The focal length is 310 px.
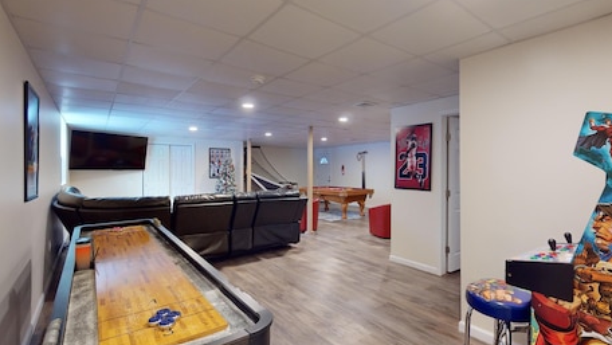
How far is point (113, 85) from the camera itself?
368 cm

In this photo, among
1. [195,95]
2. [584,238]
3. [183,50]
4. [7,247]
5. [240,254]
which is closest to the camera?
[584,238]

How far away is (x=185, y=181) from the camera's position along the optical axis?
969 centimetres

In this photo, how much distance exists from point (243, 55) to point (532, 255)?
8.07 ft

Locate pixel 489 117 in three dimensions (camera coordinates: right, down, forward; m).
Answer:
(1.46, -0.44, 2.27)

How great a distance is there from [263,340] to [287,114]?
450 cm

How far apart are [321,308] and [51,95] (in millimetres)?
4150

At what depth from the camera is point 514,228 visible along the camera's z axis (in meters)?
2.11

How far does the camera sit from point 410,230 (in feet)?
14.0

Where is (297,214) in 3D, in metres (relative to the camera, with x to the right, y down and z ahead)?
(-0.09, 0.70, 5.31)

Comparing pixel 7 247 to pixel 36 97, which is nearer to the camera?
pixel 7 247

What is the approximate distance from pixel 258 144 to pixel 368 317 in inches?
361

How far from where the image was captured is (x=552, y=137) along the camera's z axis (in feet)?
6.26

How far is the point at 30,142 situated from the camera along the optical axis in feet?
9.21

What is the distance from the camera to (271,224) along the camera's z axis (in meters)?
5.15

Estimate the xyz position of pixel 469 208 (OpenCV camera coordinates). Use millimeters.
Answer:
(1365, 299, 2408)

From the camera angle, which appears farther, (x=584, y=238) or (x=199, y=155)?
(x=199, y=155)

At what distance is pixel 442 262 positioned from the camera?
3882 mm

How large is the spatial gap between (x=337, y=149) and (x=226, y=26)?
1027cm

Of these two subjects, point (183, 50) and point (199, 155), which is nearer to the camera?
point (183, 50)

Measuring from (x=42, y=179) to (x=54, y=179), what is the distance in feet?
4.52

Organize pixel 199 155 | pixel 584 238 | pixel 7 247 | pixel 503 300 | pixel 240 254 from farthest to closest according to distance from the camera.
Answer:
1. pixel 199 155
2. pixel 240 254
3. pixel 7 247
4. pixel 503 300
5. pixel 584 238

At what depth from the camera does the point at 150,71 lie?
10.4 feet
